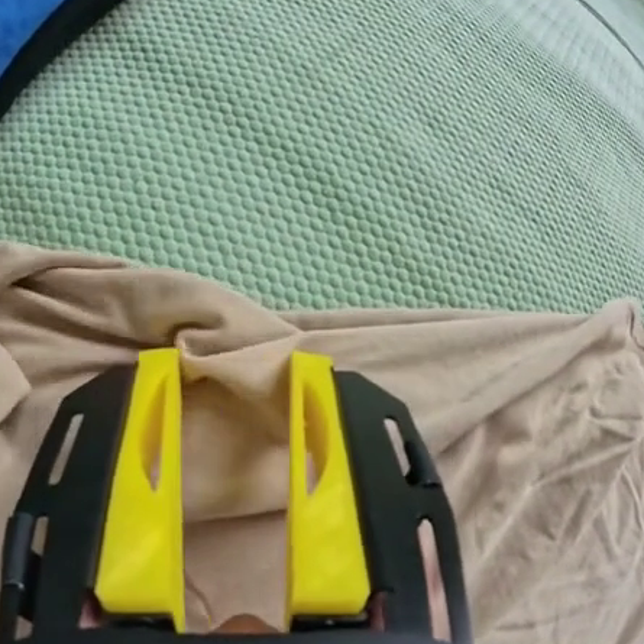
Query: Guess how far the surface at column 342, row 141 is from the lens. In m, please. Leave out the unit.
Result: 0.196
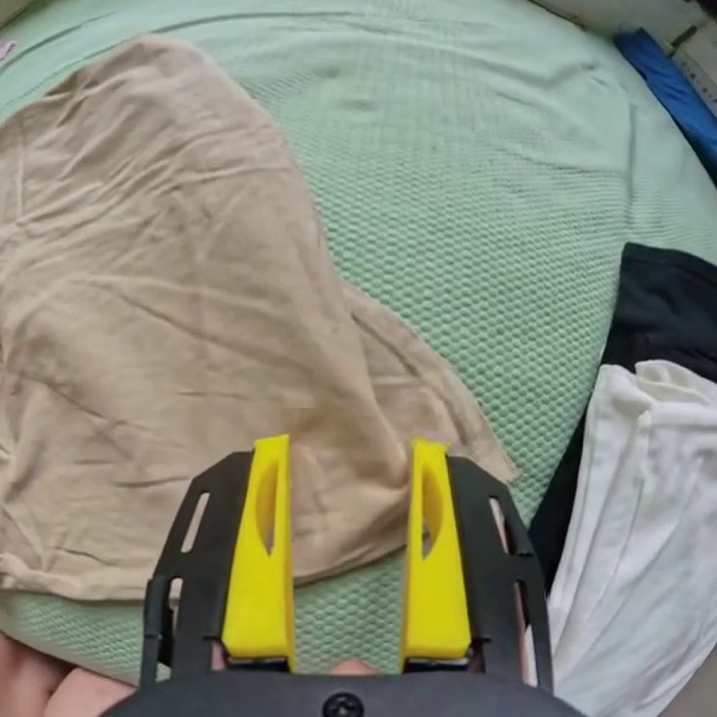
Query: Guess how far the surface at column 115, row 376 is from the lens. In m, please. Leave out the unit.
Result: 0.166
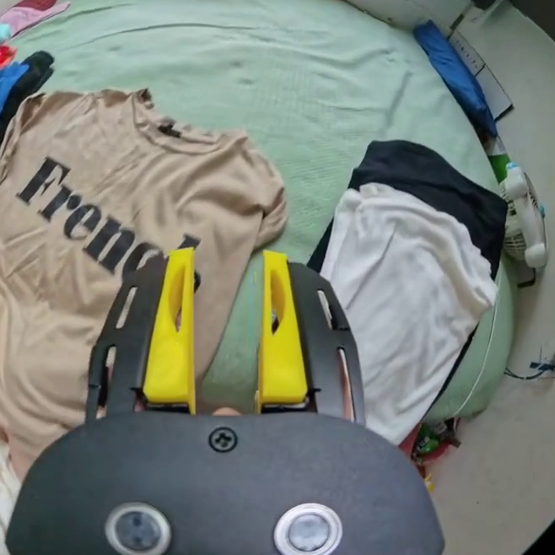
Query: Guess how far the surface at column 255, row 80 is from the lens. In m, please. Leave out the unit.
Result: 0.331
